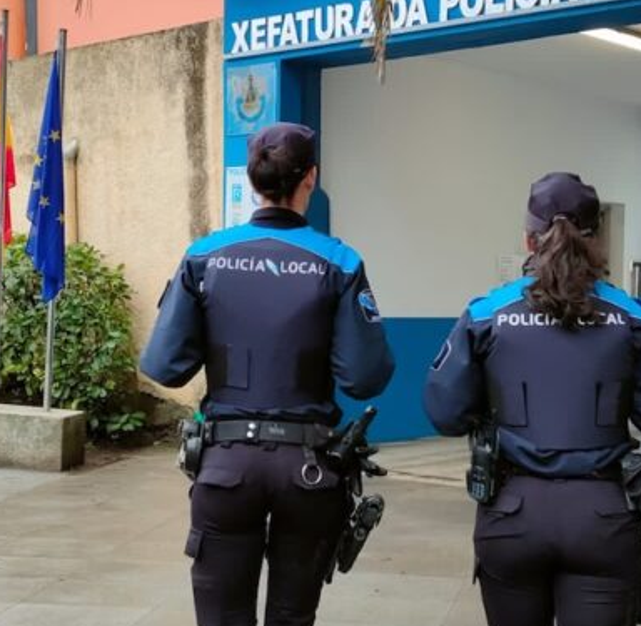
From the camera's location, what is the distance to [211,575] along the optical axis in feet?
9.64

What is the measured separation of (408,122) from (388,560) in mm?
5123

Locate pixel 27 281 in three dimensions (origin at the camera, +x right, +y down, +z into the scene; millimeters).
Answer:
(-2407, -259, 9721)

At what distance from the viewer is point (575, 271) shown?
279 centimetres

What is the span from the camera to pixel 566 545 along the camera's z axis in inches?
107

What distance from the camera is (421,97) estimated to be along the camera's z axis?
10299mm

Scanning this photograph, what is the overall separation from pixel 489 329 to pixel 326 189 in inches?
259

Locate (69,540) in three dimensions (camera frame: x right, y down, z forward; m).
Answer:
(-1.38, 1.25, 6.45)

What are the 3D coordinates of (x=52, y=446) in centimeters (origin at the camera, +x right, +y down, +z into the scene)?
(-192, 96, 846)

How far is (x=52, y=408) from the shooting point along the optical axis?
9.28 m

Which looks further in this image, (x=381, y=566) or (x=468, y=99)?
(x=468, y=99)

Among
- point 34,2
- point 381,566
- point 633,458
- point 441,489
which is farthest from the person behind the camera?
point 34,2

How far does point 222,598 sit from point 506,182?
29.3 feet

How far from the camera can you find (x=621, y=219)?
13.0 meters

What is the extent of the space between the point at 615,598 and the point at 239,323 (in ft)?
3.78

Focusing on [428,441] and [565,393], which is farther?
[428,441]

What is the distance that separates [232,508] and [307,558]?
0.25 m

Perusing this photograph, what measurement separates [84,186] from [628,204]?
6.14 metres

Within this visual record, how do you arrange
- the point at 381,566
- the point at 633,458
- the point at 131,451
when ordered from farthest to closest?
the point at 131,451
the point at 381,566
the point at 633,458

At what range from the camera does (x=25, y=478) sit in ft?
27.0

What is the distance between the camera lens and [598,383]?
2781 mm

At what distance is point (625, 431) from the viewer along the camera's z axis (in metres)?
2.83

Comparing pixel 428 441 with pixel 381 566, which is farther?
pixel 428 441
